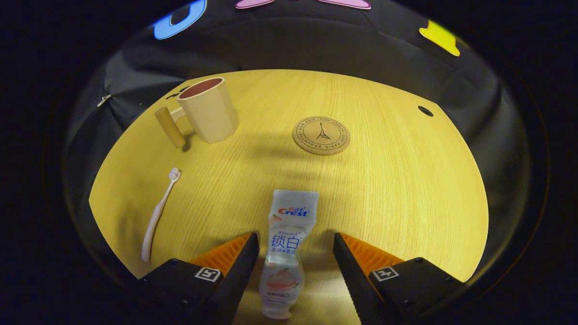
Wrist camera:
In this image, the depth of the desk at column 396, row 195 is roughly 17.3 cm.
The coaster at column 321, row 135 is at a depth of 24.6 cm.
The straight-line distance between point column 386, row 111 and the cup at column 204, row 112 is 36.7 cm.
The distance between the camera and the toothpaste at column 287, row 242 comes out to 13.5 cm.
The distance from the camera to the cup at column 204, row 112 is 19.4 cm.
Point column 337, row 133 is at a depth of 24.6 cm.
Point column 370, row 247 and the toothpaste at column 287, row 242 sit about 8.0 cm from each other.
